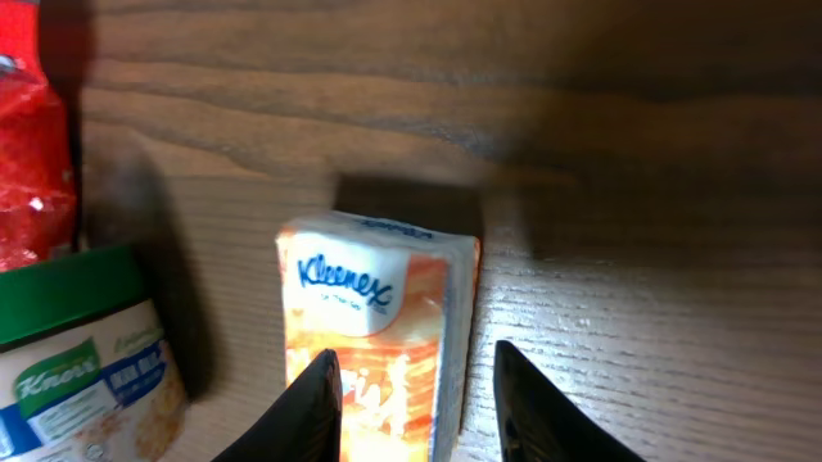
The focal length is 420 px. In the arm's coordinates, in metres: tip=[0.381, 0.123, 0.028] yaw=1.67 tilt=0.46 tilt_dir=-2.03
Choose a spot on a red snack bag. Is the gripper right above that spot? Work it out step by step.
Red snack bag: at (39, 199)
Where the gripper would land: (426, 356)
Gap right in the picture ≈ -0.182 m
Gap up in the picture ≈ 0.030 m
Picture right, in the arm's axes = (cos(yaw), sin(yaw)) = (cos(1.67), sin(1.67)) = (-0.099, 0.995)
Picture up, in the arm's axes = (-sin(yaw), cos(yaw)) = (-0.995, -0.099)
Move = gap right * picture right + gap up * picture up = -0.182 * (-0.099, 0.995) + 0.030 * (-0.995, -0.099) = (-0.012, -0.184) m
Goal = tip + move = (0.381, 0.123) + (-0.012, -0.184) = (0.369, -0.061) m
Length of the move = sqrt((-0.012)^2 + (-0.184)^2) = 0.184 m
Lined up (within 0.02 m)? 0.184 >= 0.02, so no
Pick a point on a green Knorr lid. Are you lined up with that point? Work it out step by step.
Green Knorr lid: at (67, 289)
Where the gripper would land: (426, 356)
Gap right in the picture ≈ -0.128 m
Gap up in the picture ≈ 0.004 m
Picture right, in the arm's axes = (cos(yaw), sin(yaw)) = (cos(1.67), sin(1.67)) = (-0.099, 0.995)
Picture up, in the arm's axes = (-sin(yaw), cos(yaw)) = (-0.995, -0.099)
Move = gap right * picture right + gap up * picture up = -0.128 * (-0.099, 0.995) + 0.004 * (-0.995, -0.099) = (0.009, -0.128) m
Goal = tip + move = (0.381, 0.123) + (0.009, -0.128) = (0.390, -0.005) m
Length of the move = sqrt(0.009^2 + (-0.128)^2) = 0.128 m
Lined up (within 0.02 m)? 0.128 >= 0.02, so no
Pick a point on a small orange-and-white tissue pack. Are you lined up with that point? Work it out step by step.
Small orange-and-white tissue pack: at (378, 273)
Where the gripper would land: (426, 356)
Gap right in the picture ≈ -0.012 m
Gap up in the picture ≈ 0.021 m
Picture right, in the arm's axes = (cos(yaw), sin(yaw)) = (cos(1.67), sin(1.67)) = (-0.099, 0.995)
Picture up, in the arm's axes = (-sin(yaw), cos(yaw)) = (-0.995, -0.099)
Move = gap right * picture right + gap up * picture up = -0.012 * (-0.099, 0.995) + 0.021 * (-0.995, -0.099) = (-0.020, -0.014) m
Goal = tip + move = (0.381, 0.123) + (-0.020, -0.014) = (0.361, 0.109) m
Length of the move = sqrt((-0.020)^2 + (-0.014)^2) = 0.024 m
Lined up (within 0.02 m)? 0.024 >= 0.02, so no
